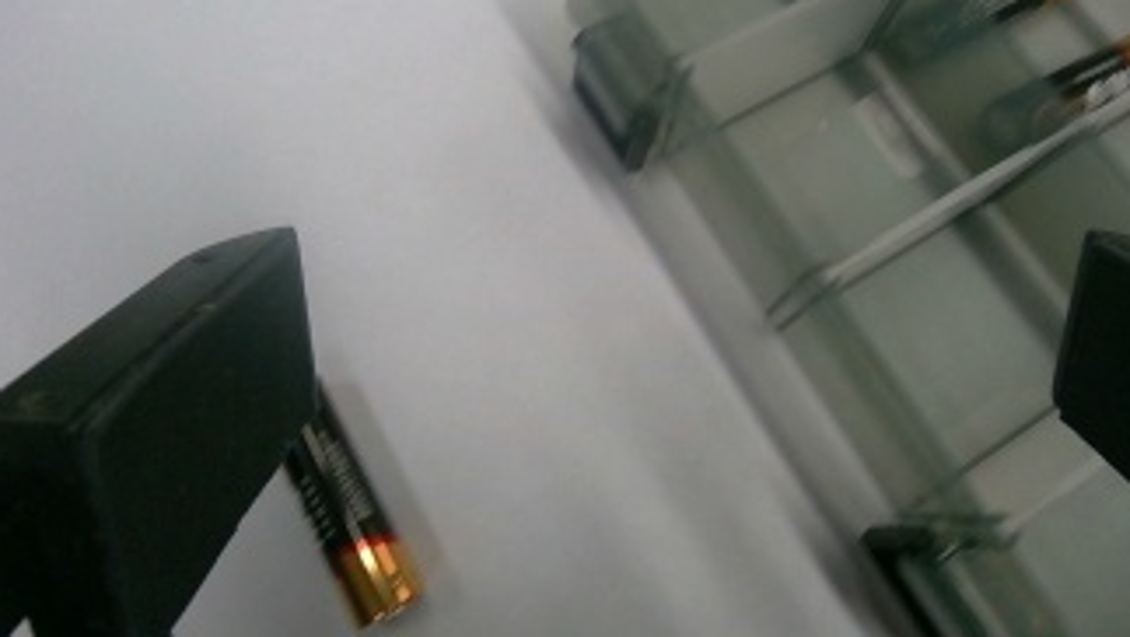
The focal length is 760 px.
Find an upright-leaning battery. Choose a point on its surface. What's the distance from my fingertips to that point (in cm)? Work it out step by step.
Where the fingertips would meet: pixel (667, 264), depth ≈ 11.2 cm
Upright-leaning battery: pixel (369, 561), depth ≈ 14.5 cm
Forward = object depth - fingertip depth = 14.5 - 11.2 = 3.3 cm
Right of the fingertips ≈ -5.4 cm
Down from the fingertips ≈ 5.9 cm
Total distance = √(forward² + right² + down²) = √(3.3² + (-5.4)² + 5.9²) = 8.7 cm
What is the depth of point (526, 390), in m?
0.168
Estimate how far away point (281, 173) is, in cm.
18.4
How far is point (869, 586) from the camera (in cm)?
15.7
